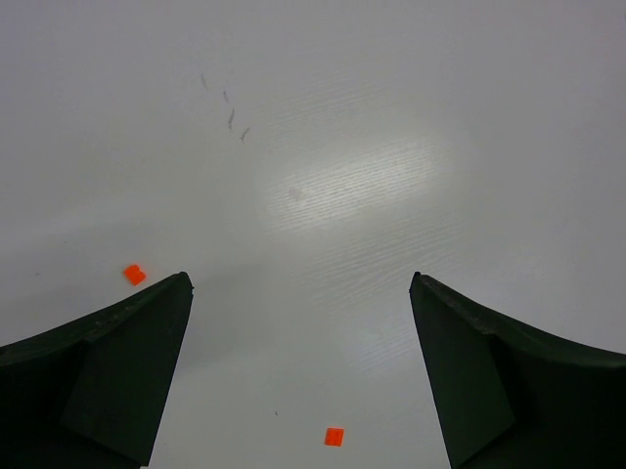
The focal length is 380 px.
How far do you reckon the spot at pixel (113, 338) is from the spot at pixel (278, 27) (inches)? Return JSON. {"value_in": 13.2}
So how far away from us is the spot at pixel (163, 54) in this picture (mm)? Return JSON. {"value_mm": 327}
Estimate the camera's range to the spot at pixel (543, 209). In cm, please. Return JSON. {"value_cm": 42.2}
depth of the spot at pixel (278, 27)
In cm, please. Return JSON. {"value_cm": 34.9}
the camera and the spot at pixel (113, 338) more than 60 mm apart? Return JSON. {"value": true}
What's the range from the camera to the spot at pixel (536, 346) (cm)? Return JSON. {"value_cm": 7.6}
